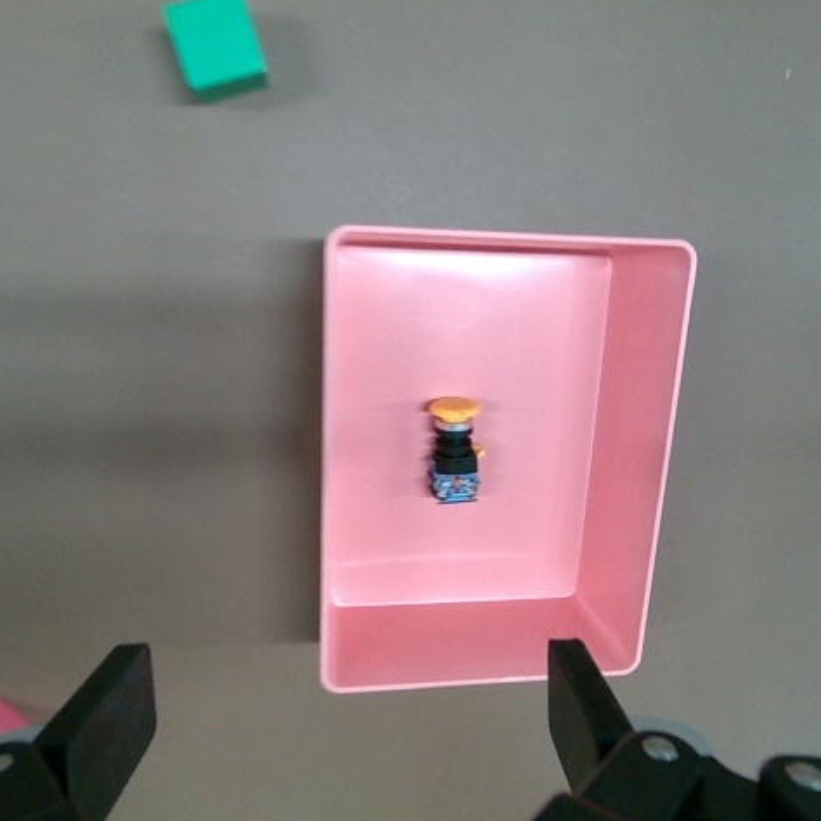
Sideways bump of the green cube at (212, 32) with the gripper: trailing edge is right or left, camera view?
right
To tap the green cube at (212, 32) on the edge farthest from the gripper, which edge should the gripper aim for, left or right as seen by the camera?
left
Which half, top or bottom, does the pink bin at (555, 328) occupy after the frame is given a three-quarter turn clockwise?
top
